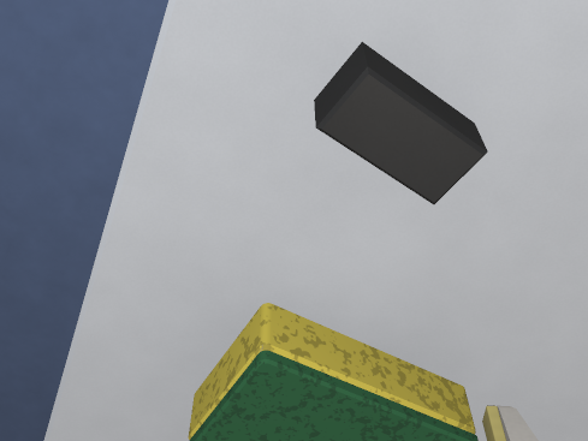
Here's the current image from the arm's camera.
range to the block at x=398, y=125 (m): 0.200
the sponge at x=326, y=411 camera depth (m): 0.257
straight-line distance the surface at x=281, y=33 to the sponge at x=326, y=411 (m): 0.135
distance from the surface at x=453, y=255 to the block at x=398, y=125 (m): 0.072
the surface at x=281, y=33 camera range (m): 0.205
